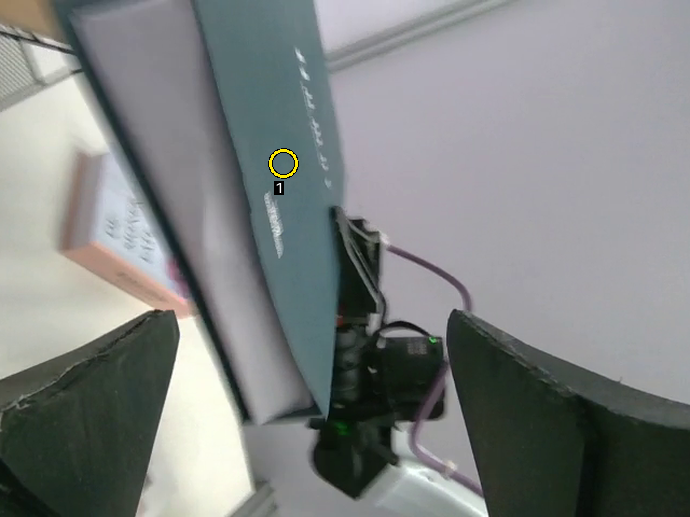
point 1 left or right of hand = Left
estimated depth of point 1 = 19 centimeters
